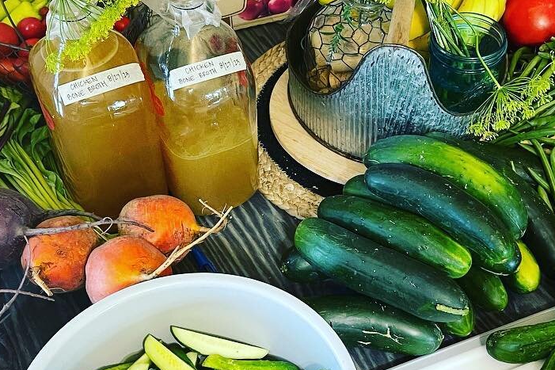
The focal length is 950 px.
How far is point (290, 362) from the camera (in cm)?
76.8
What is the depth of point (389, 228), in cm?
82.2
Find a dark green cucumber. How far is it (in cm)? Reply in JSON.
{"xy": [379, 272], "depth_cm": 80.2}
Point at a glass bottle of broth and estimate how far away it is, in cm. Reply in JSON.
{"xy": [203, 104], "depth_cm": 84.8}
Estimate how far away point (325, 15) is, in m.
0.979
